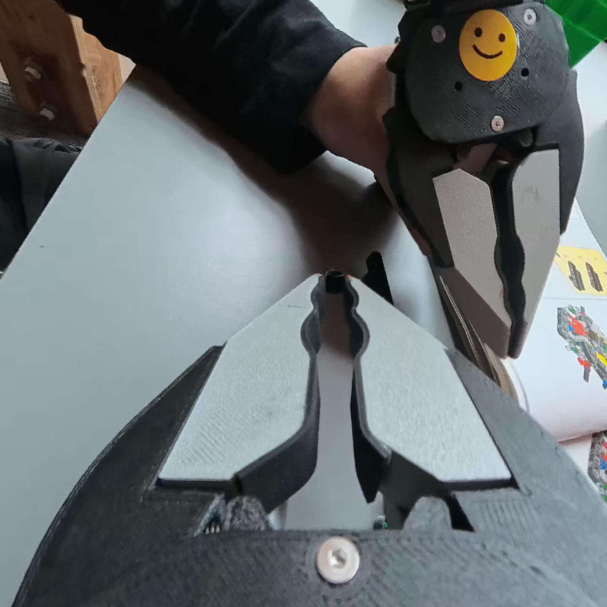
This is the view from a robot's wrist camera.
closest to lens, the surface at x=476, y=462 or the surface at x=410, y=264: the surface at x=476, y=462
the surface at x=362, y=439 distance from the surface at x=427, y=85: 14.2 centimetres
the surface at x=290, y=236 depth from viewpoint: 22.5 centimetres
